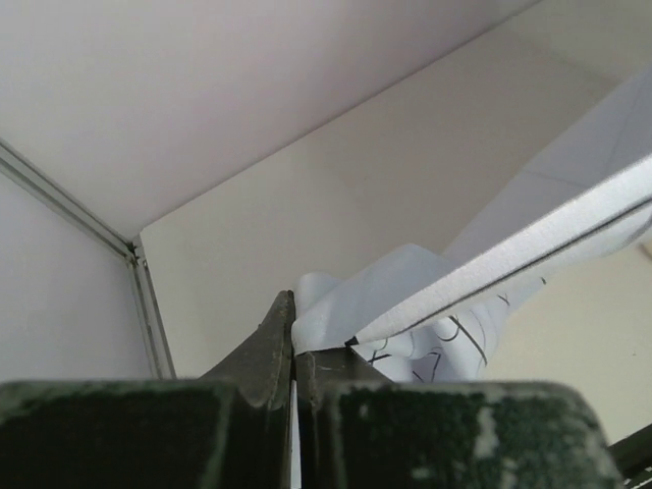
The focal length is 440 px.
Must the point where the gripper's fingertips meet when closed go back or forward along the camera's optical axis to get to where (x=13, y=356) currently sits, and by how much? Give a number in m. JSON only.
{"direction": "forward", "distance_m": 0.335}

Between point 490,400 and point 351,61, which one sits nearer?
point 490,400

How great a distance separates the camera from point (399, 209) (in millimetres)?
760

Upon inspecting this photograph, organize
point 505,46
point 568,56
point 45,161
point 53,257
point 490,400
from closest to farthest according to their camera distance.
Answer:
1. point 490,400
2. point 53,257
3. point 45,161
4. point 568,56
5. point 505,46

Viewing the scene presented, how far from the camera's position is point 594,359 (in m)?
0.574

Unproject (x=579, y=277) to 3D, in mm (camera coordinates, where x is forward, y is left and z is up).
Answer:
(626, -351, -46)

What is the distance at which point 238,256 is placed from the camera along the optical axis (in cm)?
79.7

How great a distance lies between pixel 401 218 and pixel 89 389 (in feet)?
2.409

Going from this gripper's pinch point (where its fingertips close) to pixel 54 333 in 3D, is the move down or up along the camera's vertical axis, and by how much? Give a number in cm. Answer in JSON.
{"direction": "down", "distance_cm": 10.3}

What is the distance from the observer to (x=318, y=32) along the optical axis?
75.7 centimetres

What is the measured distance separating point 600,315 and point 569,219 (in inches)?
23.30

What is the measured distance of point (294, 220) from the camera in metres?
0.805

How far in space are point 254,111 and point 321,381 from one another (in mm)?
800

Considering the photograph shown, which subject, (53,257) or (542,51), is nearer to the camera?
(53,257)

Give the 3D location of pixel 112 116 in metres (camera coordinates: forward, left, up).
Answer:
(0.699, 0.352, 0.211)

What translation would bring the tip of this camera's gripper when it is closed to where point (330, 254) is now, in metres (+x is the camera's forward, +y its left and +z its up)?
(0.601, -0.017, 0.002)

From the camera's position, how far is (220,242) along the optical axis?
2.706 ft

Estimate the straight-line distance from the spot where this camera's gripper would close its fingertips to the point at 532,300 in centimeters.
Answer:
56.9

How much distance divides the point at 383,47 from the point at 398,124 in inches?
5.87

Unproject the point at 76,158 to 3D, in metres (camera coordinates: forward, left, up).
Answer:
(0.723, 0.427, 0.148)

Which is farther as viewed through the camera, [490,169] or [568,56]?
[568,56]

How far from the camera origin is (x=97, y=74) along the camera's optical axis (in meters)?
0.642

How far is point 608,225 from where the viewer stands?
10.4 cm

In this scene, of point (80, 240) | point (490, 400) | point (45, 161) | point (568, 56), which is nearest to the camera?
point (490, 400)

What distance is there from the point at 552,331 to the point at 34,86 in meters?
0.810

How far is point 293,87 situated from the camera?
0.814 metres

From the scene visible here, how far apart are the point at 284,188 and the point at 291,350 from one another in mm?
770
